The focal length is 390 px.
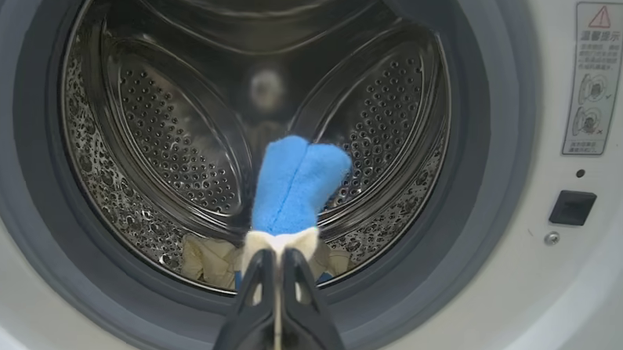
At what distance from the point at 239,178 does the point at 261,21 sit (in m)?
0.229

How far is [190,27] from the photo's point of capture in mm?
514

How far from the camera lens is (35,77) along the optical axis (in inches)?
8.72

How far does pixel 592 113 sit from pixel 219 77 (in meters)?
0.438

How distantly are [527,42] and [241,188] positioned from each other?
0.456 meters

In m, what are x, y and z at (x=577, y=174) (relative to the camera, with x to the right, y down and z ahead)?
(0.157, 0.000, 0.240)

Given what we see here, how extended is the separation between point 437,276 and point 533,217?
6.9 centimetres

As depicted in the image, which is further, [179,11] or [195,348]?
[179,11]

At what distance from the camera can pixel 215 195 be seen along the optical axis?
600 millimetres

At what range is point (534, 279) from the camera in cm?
26.5

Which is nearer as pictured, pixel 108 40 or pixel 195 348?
pixel 195 348

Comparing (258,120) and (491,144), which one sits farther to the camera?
(258,120)

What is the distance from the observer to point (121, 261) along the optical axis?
12.02 inches

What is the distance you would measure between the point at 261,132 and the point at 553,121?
41.2 centimetres

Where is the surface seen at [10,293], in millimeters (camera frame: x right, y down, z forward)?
(-215, 84, 250)

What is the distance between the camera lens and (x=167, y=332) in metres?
0.267

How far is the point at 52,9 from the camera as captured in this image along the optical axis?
204 millimetres

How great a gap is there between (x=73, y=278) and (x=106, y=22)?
391 mm

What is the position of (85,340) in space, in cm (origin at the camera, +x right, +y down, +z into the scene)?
(-16.6, 12.2, 26.2)

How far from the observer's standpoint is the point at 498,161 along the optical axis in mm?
229

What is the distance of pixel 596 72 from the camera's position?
0.219 meters
